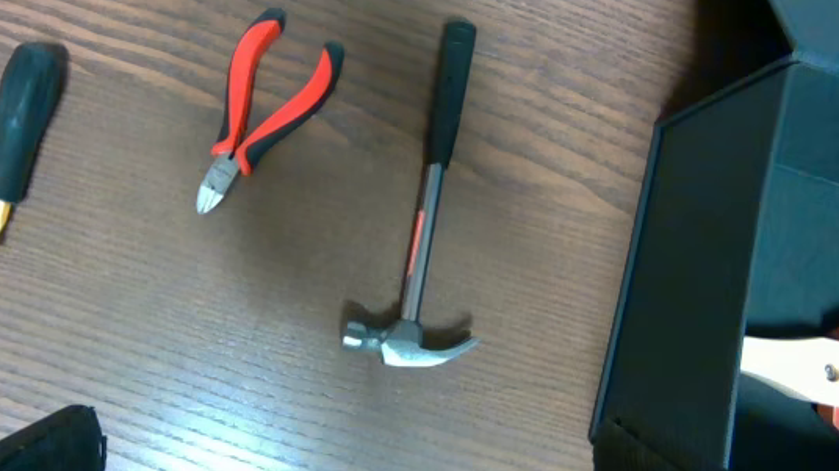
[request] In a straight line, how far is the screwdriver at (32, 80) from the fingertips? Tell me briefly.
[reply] Around 233 mm to the screwdriver at (32, 80).
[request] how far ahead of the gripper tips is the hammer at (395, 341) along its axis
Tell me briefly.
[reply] 132 mm in the pointing direction.
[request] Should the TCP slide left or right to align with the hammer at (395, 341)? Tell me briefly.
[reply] Hmm, right.
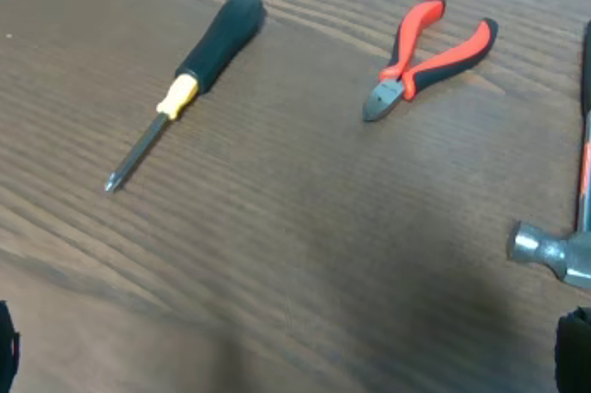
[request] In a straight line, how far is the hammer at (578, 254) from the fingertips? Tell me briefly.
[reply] Around 179 mm to the hammer at (578, 254).
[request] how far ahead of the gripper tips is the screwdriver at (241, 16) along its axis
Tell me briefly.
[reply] 247 mm in the pointing direction.
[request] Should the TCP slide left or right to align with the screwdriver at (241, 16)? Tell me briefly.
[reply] Hmm, left.
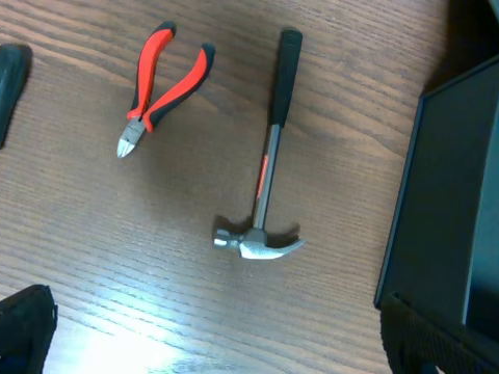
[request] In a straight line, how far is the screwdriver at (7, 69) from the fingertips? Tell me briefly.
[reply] Around 233 mm to the screwdriver at (7, 69).
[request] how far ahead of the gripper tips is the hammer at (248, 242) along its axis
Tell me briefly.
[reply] 132 mm in the pointing direction.
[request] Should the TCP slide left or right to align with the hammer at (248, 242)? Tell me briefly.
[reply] Hmm, right.
